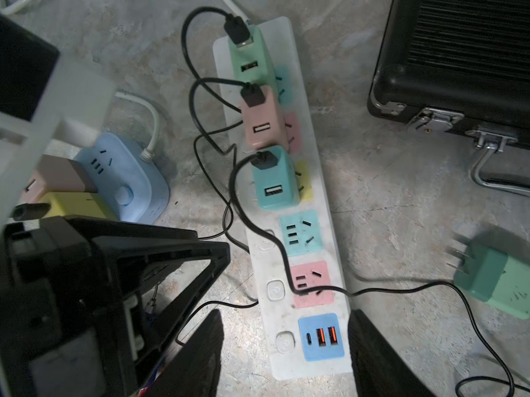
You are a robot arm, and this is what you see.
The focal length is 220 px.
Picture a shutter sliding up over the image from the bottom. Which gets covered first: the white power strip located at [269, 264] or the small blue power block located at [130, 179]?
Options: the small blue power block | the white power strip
the white power strip

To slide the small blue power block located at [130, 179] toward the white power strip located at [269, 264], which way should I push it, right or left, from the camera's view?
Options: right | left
right

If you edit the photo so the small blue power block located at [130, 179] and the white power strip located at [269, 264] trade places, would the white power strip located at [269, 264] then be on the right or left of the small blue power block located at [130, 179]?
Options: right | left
left

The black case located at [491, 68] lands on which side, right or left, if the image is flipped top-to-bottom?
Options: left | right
right

